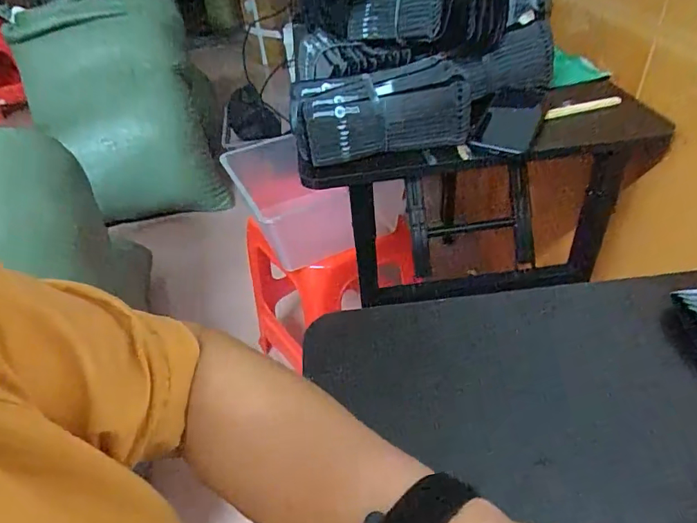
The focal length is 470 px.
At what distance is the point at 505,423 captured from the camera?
417 millimetres

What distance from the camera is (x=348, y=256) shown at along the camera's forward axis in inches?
34.04

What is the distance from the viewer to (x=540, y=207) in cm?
68.1

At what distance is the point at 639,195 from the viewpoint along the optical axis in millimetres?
794

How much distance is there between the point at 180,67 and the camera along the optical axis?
5.062 ft

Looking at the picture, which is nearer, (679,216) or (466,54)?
(466,54)

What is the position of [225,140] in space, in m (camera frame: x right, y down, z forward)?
(-0.356, -0.348, 1.356)

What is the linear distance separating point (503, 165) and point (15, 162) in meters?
1.035

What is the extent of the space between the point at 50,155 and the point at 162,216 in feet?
2.091

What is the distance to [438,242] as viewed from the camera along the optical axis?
75.2 centimetres

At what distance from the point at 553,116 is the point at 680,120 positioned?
0.232 m

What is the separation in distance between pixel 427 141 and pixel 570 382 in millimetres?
329

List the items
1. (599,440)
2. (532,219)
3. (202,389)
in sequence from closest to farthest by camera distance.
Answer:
(202,389), (599,440), (532,219)

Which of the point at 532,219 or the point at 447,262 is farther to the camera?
the point at 447,262

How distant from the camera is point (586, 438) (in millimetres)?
390

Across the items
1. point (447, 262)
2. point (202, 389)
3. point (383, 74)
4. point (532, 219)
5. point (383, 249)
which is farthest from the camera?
point (383, 249)

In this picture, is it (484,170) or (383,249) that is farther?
(383,249)

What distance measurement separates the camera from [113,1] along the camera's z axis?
1.421m

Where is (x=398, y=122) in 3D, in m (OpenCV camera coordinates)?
(0.061, -0.168, 0.569)

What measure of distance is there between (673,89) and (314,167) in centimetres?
52.9

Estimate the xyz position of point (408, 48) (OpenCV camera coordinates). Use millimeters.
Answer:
(82, -293, 646)

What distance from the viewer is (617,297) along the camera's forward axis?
0.404 metres

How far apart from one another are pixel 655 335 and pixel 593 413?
0.081 meters
